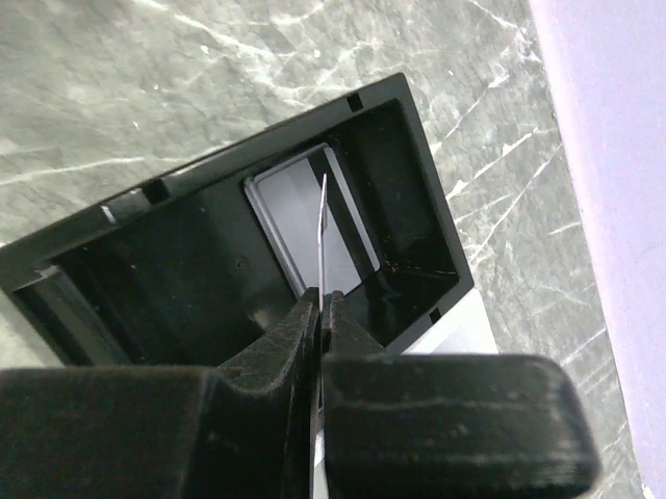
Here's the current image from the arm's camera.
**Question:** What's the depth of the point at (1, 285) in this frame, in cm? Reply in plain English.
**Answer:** 14.5 centimetres, roughly.

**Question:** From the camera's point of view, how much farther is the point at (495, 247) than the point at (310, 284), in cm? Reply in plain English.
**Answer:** 12.3 centimetres farther.

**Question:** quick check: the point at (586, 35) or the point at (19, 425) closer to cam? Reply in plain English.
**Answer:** The point at (19, 425).

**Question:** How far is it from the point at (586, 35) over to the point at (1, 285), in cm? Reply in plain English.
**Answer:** Approximately 46.8 centimetres.

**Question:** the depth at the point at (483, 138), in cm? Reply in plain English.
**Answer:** Somewhere near 34.6 centimetres.

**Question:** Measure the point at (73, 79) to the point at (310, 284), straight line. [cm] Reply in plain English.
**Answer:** ~15.3 centimetres

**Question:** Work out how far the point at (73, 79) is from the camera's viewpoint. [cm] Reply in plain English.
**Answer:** I'd estimate 18.2 centimetres.

